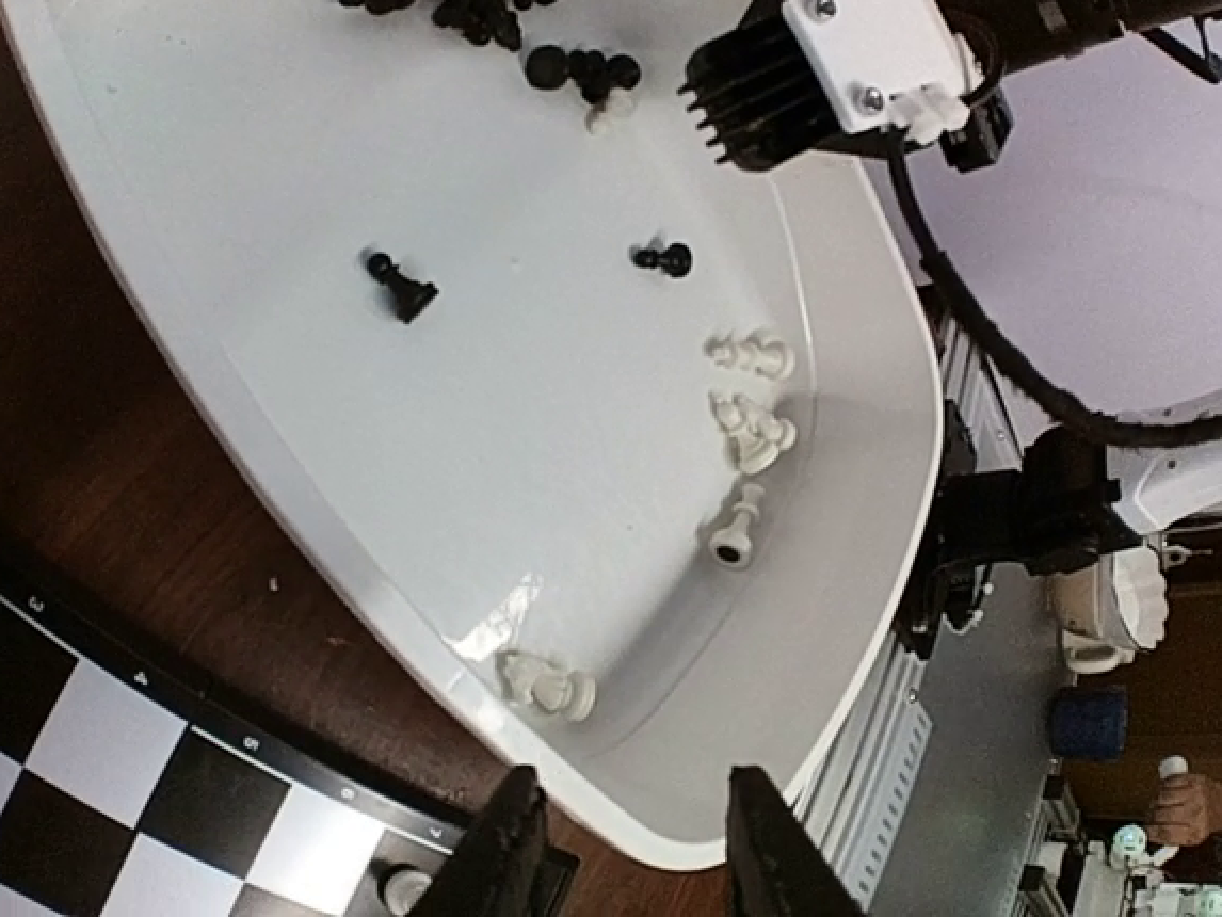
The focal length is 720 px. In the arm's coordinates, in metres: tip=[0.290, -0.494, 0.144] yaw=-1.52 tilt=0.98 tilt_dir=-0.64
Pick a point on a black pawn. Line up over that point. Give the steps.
Black pawn: at (410, 293)
Where the gripper would land: (325, 696)
Offset right in the image ≈ 0.011 m
Offset up in the image ≈ 0.124 m
Image right, in the arm's axes = (cos(yaw), sin(yaw)) = (cos(-1.52), sin(-1.52)) = (0.051, -0.999)
Image up, in the arm's axes = (-sin(yaw), cos(yaw)) = (0.999, 0.051)
Move = offset right × image right + offset up × image up = 0.011 × (0.051, -0.999) + 0.124 × (0.999, 0.051) = (0.124, -0.005) m
Goal = tip + move = (0.290, -0.494) + (0.124, -0.005) = (0.414, -0.499) m
Distance to move = √(0.124² + (-0.005)²) = 0.124 m
Lined up before the move (within 0.02 m)? 0.124 ≥ 0.02, so no
